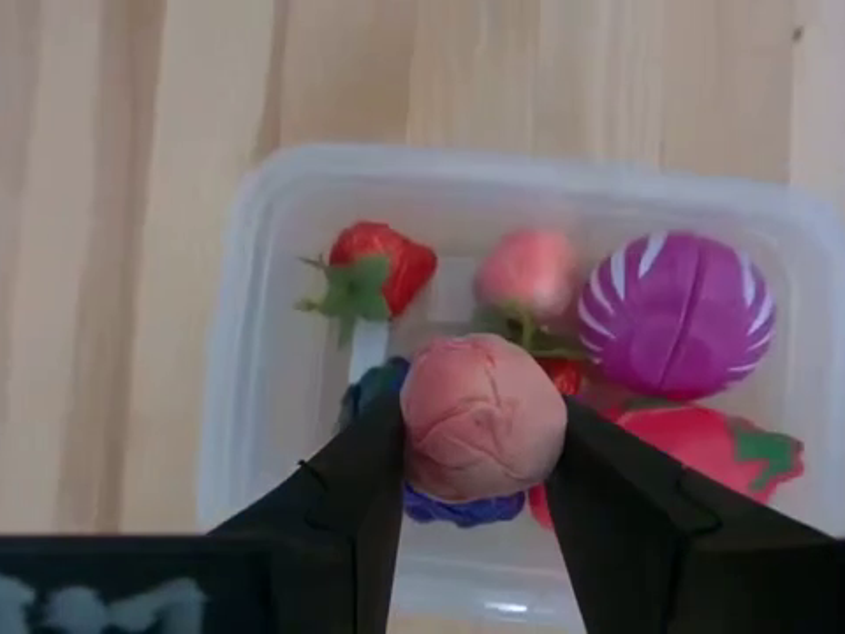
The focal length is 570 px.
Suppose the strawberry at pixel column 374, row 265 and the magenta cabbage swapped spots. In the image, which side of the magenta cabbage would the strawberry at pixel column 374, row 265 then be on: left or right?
right
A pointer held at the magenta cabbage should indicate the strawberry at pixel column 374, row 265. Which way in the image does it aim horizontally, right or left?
left
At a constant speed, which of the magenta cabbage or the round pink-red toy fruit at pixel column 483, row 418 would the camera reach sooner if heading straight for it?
the round pink-red toy fruit
